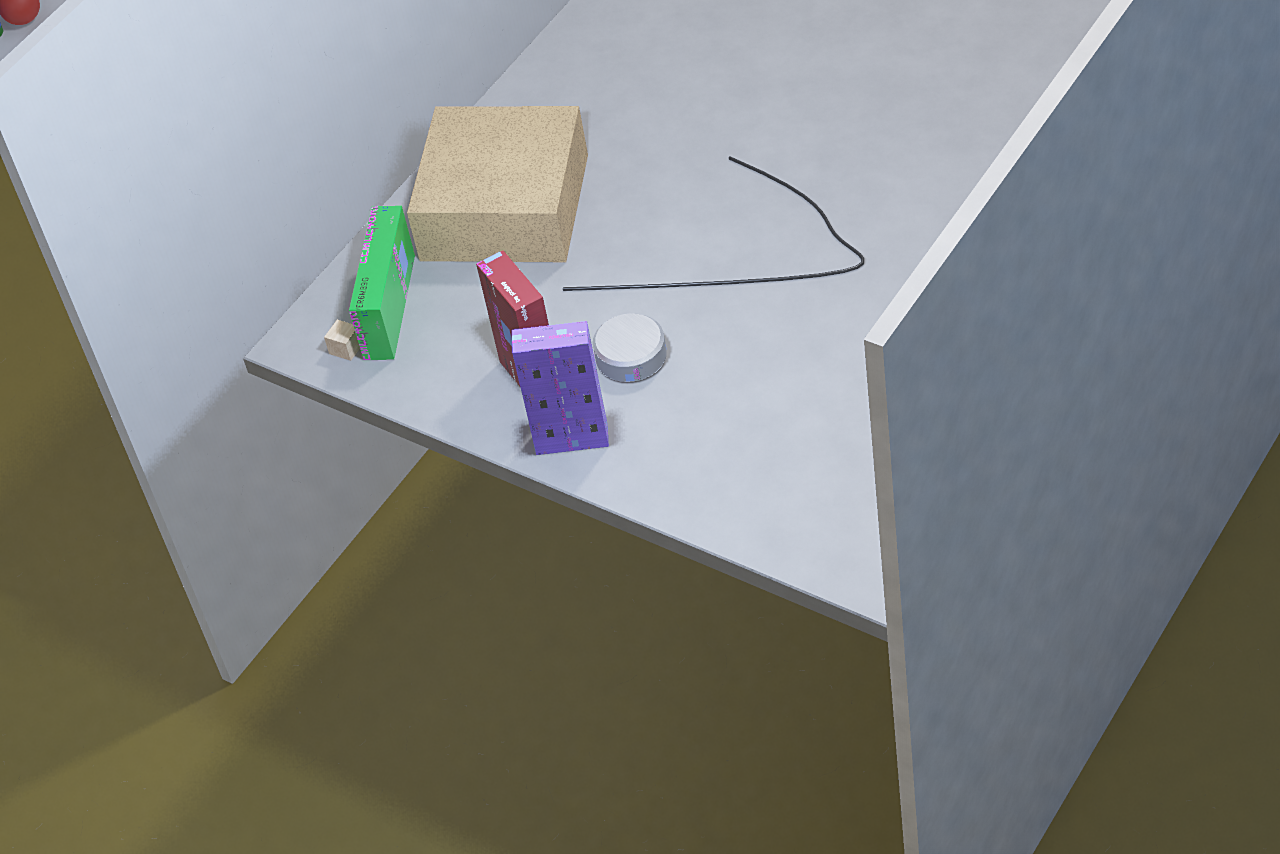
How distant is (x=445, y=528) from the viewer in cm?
397.5

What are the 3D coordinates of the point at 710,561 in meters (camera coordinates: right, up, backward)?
(0.078, -0.149, -2.797)

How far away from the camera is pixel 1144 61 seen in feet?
8.857

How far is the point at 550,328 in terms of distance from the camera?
9.163 ft

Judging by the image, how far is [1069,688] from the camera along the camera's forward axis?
3.333 meters

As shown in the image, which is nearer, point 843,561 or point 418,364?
point 843,561

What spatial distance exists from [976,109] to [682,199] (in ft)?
1.294

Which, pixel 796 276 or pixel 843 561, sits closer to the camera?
pixel 843 561

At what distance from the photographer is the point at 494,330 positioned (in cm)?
295.8

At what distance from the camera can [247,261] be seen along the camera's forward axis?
3.488 m

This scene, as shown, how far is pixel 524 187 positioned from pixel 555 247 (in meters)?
0.082

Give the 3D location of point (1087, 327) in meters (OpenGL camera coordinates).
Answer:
(0.506, 0.113, -2.851)

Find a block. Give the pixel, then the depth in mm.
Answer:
(342,340), 3023 mm

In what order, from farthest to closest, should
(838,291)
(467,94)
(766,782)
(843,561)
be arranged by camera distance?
(467,94) > (766,782) > (838,291) > (843,561)

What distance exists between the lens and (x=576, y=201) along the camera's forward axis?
3.162m

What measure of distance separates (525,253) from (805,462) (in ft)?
1.593

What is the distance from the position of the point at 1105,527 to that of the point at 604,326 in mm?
719

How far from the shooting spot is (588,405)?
2.847m
